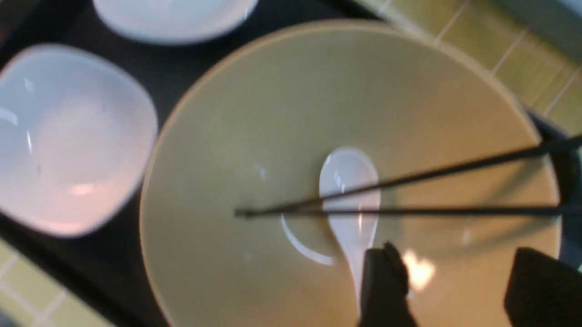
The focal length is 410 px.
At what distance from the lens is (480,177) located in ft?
0.769

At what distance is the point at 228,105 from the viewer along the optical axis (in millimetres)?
242

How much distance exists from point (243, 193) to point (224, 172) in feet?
0.076

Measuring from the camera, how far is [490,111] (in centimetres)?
21.9

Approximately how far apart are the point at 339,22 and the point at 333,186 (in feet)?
0.407

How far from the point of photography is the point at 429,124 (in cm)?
23.9

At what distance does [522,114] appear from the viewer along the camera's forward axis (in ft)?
0.700

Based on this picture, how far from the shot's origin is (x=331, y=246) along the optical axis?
0.940 ft

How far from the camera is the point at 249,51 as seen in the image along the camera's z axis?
22.0 cm

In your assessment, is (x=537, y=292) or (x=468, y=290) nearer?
(x=537, y=292)

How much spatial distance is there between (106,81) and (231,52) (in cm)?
9.3

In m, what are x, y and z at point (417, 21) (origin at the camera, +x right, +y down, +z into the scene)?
(0.087, -0.110, 0.304)

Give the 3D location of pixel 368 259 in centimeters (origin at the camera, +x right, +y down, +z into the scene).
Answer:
(1.8, 2.2, 10.4)

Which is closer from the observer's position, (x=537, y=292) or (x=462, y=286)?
(x=537, y=292)

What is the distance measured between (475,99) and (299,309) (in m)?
0.172

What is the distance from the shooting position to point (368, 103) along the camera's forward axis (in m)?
0.247

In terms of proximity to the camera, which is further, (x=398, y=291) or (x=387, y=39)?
(x=387, y=39)

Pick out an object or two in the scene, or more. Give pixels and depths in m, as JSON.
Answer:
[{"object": "chopsticks", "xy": [410, 211], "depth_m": 0.257}]
